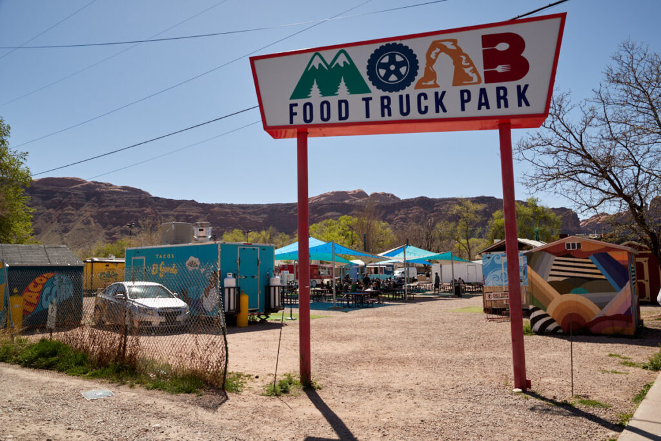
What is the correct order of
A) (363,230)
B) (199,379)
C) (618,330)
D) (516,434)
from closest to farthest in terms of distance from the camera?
1. (516,434)
2. (199,379)
3. (618,330)
4. (363,230)

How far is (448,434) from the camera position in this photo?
4.54 metres

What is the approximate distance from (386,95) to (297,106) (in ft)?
4.38

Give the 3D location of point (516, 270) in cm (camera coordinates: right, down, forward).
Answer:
(253, 68, 625)

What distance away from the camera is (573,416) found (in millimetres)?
5086

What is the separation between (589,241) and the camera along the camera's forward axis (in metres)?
11.0

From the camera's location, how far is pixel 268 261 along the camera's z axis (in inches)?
603

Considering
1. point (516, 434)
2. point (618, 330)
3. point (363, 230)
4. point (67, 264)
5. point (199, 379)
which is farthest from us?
point (363, 230)

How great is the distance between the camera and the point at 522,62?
6.35 meters

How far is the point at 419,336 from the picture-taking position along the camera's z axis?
11.6 m

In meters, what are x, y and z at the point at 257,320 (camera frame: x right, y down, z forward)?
(-2.49, 3.40, 15.66)

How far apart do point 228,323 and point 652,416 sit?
11520mm

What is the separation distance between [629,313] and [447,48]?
27.1 feet

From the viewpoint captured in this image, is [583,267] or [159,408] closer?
[159,408]

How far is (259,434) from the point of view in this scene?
4.55m

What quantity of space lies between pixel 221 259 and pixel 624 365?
10.2 metres

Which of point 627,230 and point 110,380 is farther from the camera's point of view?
point 627,230

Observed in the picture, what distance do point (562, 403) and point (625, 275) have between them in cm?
664

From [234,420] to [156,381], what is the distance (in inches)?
75.1

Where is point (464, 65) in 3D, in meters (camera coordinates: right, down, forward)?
(1.90, -2.19, 6.52)

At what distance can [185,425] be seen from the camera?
4707 mm

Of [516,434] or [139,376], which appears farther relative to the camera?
[139,376]

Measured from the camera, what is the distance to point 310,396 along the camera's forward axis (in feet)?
19.9
